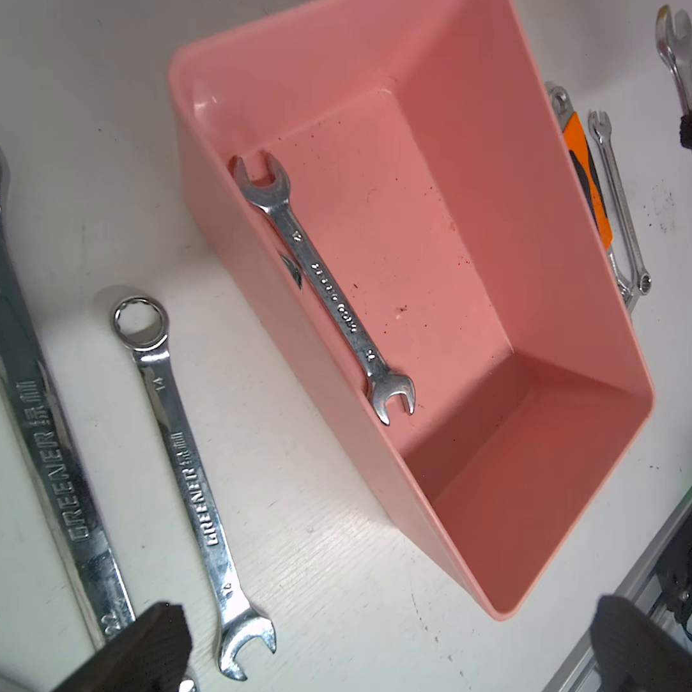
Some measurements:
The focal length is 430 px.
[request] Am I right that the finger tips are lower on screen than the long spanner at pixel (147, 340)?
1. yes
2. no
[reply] 1. yes
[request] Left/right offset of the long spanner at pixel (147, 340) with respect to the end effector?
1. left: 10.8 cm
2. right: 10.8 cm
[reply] 1. left: 10.8 cm
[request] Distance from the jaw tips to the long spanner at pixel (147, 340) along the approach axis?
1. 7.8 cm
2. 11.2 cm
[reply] 2. 11.2 cm
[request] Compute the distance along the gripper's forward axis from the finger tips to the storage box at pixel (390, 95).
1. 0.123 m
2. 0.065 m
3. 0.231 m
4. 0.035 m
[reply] 3. 0.231 m
